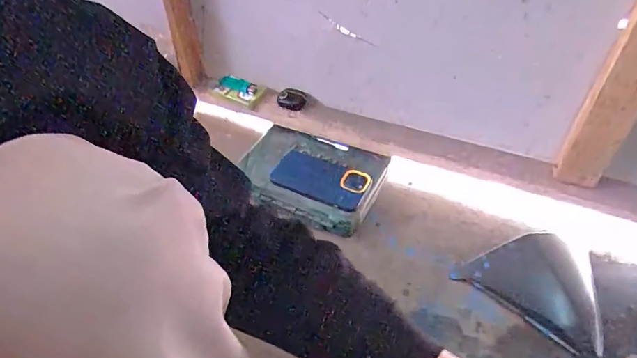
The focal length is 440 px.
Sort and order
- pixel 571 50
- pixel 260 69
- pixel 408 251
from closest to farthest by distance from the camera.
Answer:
pixel 571 50 < pixel 408 251 < pixel 260 69

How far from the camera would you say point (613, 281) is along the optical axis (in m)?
0.686

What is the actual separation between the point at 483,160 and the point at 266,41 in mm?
484

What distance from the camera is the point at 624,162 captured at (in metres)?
0.667

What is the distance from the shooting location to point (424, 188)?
2.728 ft

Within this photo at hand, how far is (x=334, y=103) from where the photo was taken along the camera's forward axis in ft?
2.971

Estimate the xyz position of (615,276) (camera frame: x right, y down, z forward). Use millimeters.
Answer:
(471, 154, 691)

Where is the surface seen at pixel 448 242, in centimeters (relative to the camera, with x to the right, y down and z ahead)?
(21.3, 10.3, 71.5)

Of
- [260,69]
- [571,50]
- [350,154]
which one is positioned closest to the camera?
[571,50]

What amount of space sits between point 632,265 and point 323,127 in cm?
56.5

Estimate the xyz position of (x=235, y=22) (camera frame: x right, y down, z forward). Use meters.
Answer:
(-0.170, -0.322, 0.900)

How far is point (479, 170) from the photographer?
0.710 m

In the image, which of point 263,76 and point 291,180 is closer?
point 291,180

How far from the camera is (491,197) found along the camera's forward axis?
74.3 centimetres

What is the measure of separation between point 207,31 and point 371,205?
44.2cm

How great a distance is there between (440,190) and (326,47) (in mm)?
335

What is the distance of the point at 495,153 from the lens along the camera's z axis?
732 millimetres

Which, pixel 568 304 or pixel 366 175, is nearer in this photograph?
pixel 568 304

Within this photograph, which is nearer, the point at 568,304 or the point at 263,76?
the point at 568,304

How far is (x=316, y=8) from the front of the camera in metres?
0.722

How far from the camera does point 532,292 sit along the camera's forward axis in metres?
0.638

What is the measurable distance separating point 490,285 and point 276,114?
1.577 feet

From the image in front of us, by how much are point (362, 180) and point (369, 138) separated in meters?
0.077
